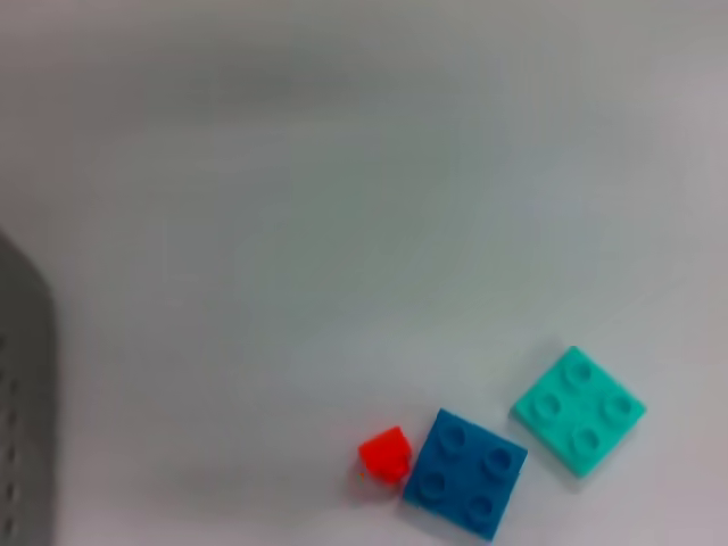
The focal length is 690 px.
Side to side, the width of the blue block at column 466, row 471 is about 3 cm.
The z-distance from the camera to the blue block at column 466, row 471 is 23 cm.
